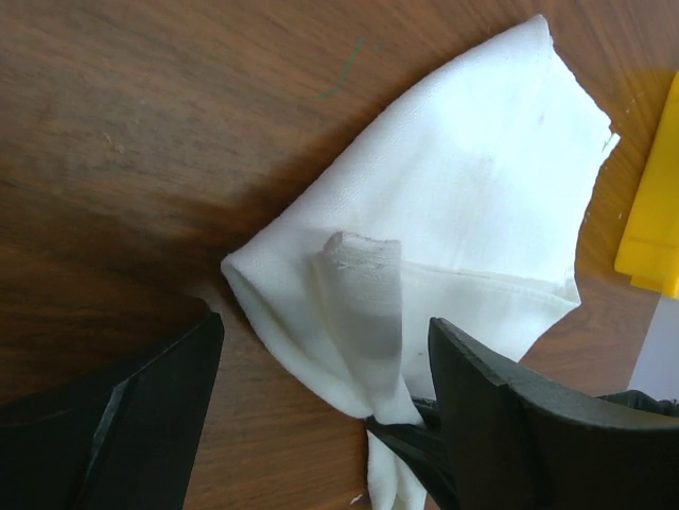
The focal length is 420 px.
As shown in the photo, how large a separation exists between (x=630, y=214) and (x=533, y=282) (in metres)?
0.232

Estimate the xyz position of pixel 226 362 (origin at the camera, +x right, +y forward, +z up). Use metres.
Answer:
(-0.046, 0.159, -0.040)

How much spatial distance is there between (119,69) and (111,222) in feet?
0.141

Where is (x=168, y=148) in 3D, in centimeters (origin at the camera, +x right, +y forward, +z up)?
(-5.5, 12.7, 3.4)

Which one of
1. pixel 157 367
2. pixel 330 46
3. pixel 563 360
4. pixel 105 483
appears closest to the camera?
pixel 105 483

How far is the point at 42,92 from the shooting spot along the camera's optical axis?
4.10 inches

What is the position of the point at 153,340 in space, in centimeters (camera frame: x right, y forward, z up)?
(-6.5, 13.8, -2.8)

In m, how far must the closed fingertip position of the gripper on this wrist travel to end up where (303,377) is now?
0.038

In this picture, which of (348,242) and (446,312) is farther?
(446,312)

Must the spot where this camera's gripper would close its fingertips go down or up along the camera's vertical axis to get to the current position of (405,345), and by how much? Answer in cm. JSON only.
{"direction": "down", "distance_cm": 2.3}

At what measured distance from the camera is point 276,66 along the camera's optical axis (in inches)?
5.62

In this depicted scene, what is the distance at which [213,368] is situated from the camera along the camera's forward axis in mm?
138

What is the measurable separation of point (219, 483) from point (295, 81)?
0.163 meters

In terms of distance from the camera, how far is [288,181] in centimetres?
15.7

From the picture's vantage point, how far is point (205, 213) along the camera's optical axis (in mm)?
139

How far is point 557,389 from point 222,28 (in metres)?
0.136

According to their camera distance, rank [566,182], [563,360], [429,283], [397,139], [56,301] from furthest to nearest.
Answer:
[563,360] > [566,182] > [429,283] > [397,139] > [56,301]

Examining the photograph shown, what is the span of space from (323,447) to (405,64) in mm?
187

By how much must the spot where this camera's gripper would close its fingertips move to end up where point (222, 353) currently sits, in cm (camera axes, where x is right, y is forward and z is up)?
(-3.9, 0.9, -1.2)

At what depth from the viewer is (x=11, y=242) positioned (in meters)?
0.107

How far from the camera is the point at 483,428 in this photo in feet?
0.297

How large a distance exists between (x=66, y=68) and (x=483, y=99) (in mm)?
174

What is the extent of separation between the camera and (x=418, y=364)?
23.6 cm

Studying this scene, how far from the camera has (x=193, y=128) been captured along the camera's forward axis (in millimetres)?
130

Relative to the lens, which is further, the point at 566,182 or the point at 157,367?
the point at 566,182

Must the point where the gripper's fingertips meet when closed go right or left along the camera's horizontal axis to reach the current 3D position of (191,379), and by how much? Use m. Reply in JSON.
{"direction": "left", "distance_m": 0.036}

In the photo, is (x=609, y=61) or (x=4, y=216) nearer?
(x=4, y=216)
